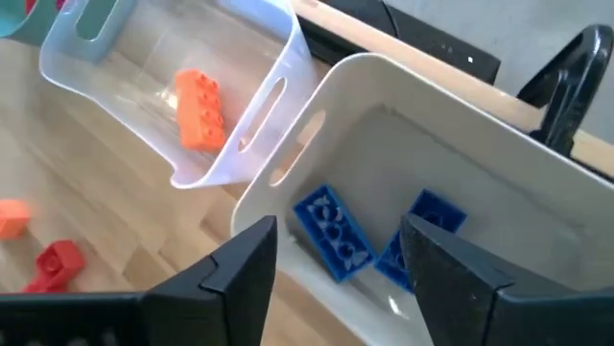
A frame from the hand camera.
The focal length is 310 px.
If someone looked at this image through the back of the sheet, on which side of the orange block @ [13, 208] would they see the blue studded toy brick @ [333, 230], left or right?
left
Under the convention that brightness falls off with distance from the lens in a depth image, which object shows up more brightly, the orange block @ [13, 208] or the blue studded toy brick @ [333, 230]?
the blue studded toy brick
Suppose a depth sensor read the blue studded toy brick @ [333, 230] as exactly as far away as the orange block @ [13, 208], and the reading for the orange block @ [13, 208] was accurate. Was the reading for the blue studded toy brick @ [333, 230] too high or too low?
too high
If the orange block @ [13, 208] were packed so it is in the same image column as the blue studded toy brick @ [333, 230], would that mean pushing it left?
no
